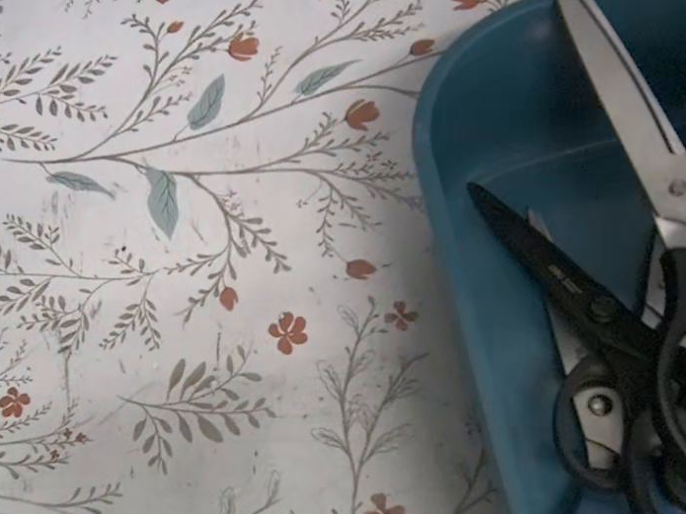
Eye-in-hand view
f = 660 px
### Could you estimate how far the spot at (289, 443) is from the camera?
(a) 12.7 centimetres
(b) 26.1 centimetres
(b)

### Estimate, in the real 3D scene, the distance from the spot at (289, 443) to the spot at (582, 376).
(a) 6.7 centimetres
(b) 4.3 centimetres
(c) 10.5 centimetres
(d) 2.7 centimetres
(c)

### How far from the camera would you say the spot at (438, 330) is?
(a) 28.2 centimetres
(b) 15.7 centimetres
(a)

### Give me the direct distance from the spot at (438, 330) to the spot at (88, 237).
(a) 29.0 centimetres
(b) 16.7 centimetres
(b)

### The spot at (69, 273): more than 20 centimetres from the lens or not?
(a) No
(b) Yes
(b)

### I'm trying to figure out if the spot at (154, 279) or the spot at (582, 376) is closer to the camera. Which?
(a) the spot at (582, 376)
(b) the spot at (154, 279)
(a)

### Report the depth value at the spot at (564, 451).
(a) 17.0 centimetres
(b) 24.1 centimetres
(c) 11.9 centimetres
(b)

### Please verify whether the lens is less than 16 centimetres from the spot at (88, 237).
(a) No
(b) Yes
(a)

